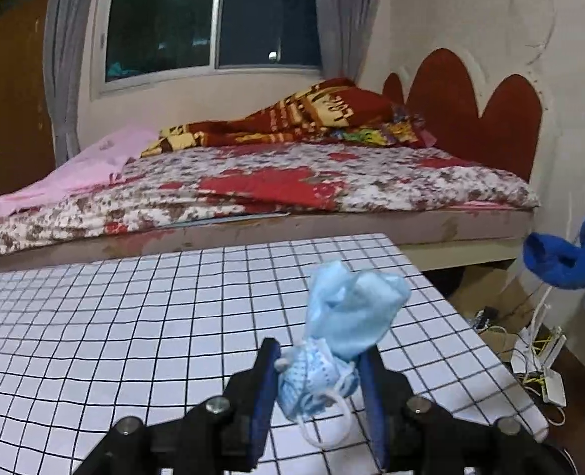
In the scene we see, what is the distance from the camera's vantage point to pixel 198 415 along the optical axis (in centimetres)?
6.9

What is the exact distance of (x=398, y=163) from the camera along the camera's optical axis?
3.549 feet

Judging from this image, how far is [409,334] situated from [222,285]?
306 mm

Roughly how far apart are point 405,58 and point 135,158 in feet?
5.659

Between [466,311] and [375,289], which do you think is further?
[466,311]

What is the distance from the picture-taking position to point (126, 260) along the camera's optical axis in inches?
22.72

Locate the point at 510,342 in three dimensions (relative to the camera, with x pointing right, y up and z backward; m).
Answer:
(0.723, -0.335, -0.783)

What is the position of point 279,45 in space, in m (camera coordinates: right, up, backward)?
(-0.117, 1.363, -1.851)

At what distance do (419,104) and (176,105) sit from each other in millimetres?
1524

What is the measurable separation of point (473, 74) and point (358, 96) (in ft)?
2.019

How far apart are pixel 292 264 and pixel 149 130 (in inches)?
56.08

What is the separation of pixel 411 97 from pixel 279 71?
903 millimetres

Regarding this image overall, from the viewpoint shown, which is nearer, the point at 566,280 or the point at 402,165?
the point at 566,280

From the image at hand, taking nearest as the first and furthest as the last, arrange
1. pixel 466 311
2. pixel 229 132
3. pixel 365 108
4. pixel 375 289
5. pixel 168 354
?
pixel 375 289, pixel 168 354, pixel 466 311, pixel 365 108, pixel 229 132

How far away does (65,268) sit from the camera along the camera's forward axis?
1.777ft

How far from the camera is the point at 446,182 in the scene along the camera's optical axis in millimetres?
805

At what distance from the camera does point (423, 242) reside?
80.8cm

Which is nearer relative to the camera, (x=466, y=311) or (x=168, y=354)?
(x=168, y=354)

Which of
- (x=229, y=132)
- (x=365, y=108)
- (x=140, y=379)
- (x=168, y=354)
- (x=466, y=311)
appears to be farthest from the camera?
(x=229, y=132)

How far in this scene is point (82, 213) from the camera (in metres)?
0.609

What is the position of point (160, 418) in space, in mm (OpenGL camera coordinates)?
(-149, -192, -268)

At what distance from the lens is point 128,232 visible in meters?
0.621

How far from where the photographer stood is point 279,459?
0.232 meters
